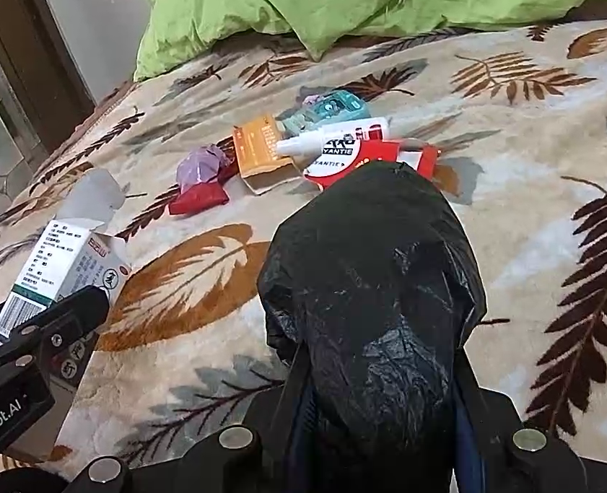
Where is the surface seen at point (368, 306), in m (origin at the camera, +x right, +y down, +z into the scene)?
(0.014, 0.013, 0.095)

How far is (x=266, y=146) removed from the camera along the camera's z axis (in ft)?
1.323

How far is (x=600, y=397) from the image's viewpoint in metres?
0.157

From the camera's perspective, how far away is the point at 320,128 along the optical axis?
378 mm

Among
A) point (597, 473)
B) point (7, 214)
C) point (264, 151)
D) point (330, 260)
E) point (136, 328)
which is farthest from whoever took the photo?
point (7, 214)

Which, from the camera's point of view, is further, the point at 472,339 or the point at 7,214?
the point at 7,214

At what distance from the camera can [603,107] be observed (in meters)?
0.317

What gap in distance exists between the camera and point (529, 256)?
0.764 feet

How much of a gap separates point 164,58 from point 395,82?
532 mm

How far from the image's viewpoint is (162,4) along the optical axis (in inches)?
30.95

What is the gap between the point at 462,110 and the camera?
387 mm

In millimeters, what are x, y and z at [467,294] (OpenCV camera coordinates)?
(42, 13, 108)

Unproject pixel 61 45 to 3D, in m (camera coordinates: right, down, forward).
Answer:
(-0.727, -0.564, 1.055)

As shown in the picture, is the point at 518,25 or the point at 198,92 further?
the point at 198,92

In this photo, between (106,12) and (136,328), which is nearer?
(136,328)

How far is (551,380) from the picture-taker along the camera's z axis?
174mm

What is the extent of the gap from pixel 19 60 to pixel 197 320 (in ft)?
3.642

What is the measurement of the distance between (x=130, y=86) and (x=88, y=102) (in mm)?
422

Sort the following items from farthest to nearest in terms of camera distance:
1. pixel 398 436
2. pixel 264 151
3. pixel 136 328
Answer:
pixel 264 151 → pixel 136 328 → pixel 398 436

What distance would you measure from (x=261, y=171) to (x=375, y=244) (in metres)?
0.283

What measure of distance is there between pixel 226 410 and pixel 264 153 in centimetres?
24.0

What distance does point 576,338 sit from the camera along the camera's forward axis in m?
0.182

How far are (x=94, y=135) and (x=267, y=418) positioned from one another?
781mm
